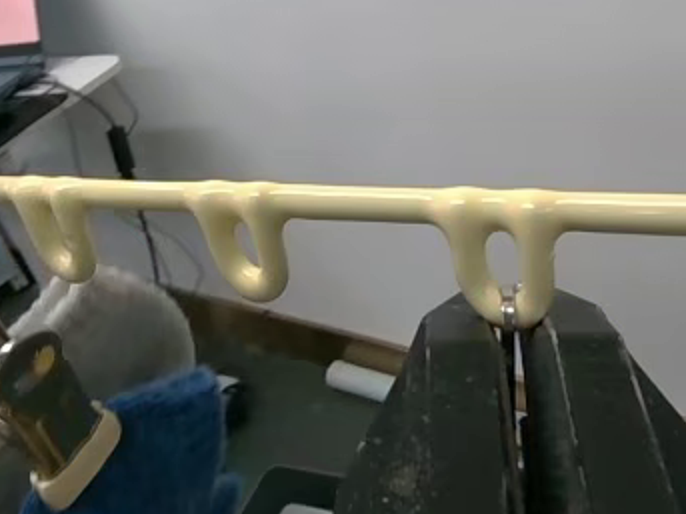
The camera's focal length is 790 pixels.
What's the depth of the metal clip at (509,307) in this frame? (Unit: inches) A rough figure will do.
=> 3 in
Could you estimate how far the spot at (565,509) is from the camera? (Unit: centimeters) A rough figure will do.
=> 6 cm
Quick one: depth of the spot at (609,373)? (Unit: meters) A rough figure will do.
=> 0.07 m
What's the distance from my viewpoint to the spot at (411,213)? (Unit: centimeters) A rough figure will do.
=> 10 cm
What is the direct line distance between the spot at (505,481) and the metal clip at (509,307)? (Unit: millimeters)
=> 28 mm
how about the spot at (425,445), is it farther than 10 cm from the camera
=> No
